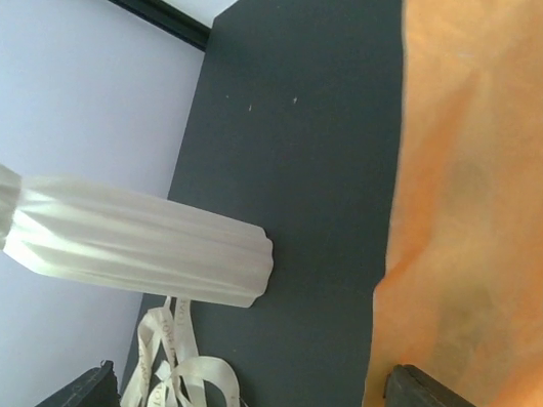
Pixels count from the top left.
1. Dragging the paper at pixel 68,228 to the left in the image: toward the centre or away from the centre?
a: toward the centre b: away from the centre
b
2. If the camera turned away from the paper at pixel 68,228 by mistake, from which edge of the view would the paper at pixel 68,228 leave, left or right?
a: right b: left
b
